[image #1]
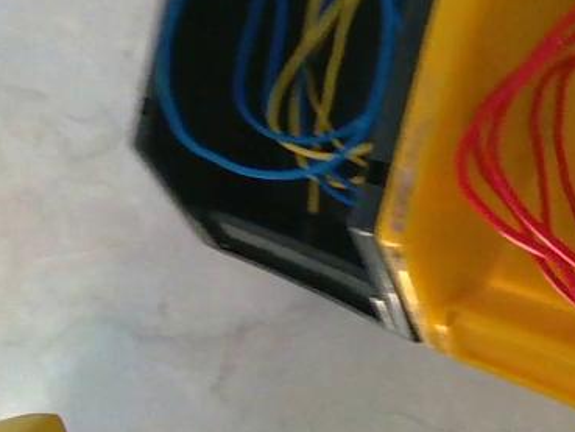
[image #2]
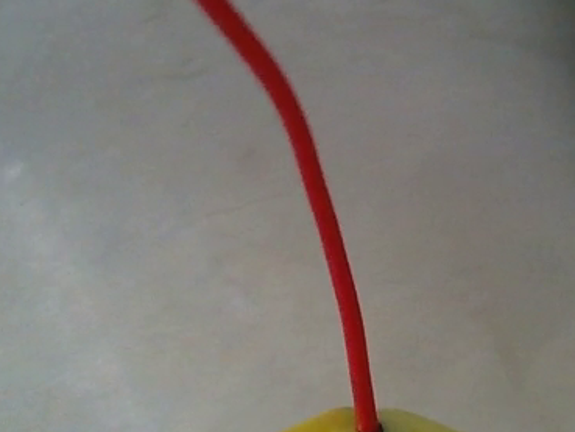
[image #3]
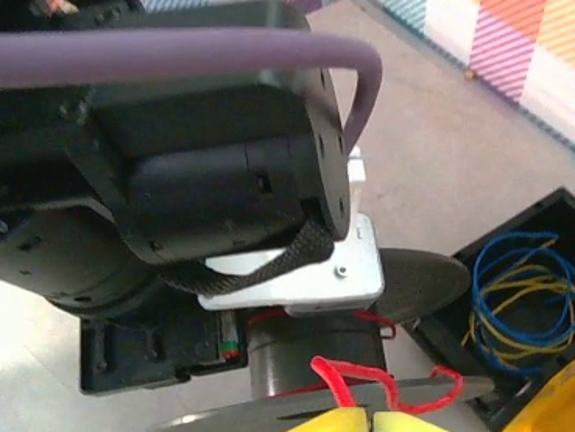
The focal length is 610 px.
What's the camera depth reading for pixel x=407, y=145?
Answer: 66.8 cm.
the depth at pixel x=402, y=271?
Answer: 31.5 cm.
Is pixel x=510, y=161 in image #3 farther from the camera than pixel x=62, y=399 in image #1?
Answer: Yes.
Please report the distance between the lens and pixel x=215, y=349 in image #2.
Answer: 14.7 cm.
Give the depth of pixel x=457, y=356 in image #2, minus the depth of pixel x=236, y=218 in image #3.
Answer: -3.4 cm.
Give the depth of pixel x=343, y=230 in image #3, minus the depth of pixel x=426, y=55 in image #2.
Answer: 5.0 cm.
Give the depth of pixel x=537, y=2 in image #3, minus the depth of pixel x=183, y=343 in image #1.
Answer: 26.6 cm.
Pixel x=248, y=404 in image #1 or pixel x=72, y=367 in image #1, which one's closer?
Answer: Pixel x=248, y=404 in image #1.
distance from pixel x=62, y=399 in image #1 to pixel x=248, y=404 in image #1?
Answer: 16.9 cm.
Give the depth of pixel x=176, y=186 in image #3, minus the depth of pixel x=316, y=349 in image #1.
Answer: -11.5 cm.
